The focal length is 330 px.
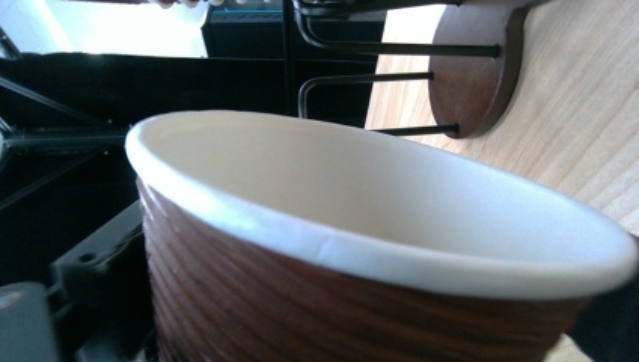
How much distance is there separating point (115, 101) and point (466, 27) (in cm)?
137.7

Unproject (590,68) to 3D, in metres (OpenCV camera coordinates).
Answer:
(0.124, -0.051, 0.149)

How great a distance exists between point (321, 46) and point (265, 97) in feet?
3.896

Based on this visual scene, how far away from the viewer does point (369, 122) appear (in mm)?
586

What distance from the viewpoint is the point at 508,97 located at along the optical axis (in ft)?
0.661

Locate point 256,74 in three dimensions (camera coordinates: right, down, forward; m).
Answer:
(-0.238, -0.408, 1.261)

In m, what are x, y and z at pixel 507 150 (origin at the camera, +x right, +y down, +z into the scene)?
(0.121, -0.020, 0.210)

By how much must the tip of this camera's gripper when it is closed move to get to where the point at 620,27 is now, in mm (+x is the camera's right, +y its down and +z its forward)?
(116, -70, 23)

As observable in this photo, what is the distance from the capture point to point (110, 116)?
1.293m

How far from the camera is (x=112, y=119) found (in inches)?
51.13

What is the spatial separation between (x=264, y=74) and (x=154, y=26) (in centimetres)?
51.6

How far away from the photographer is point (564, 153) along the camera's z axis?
0.543ft

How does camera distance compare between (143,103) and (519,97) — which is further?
(143,103)

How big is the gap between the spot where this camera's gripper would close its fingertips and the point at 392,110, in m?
0.366

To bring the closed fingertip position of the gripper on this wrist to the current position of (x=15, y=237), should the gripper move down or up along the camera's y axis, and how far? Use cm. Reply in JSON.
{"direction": "down", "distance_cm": 16.2}

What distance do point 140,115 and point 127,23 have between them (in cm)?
38.7

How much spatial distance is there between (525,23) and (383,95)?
30.7 cm

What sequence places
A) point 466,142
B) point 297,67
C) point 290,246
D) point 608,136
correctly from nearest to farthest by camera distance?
point 290,246 < point 608,136 < point 466,142 < point 297,67

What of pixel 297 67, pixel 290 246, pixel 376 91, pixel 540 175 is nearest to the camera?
pixel 290 246

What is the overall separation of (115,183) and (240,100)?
59.0cm

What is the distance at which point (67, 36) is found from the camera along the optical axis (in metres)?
1.355

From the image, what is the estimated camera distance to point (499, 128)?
21.7 cm

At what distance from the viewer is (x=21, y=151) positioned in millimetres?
1166

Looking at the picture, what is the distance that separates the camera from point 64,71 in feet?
3.857

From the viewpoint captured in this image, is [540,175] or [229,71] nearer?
[540,175]

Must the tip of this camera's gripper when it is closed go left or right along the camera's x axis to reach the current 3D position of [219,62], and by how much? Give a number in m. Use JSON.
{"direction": "left", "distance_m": 0.380}
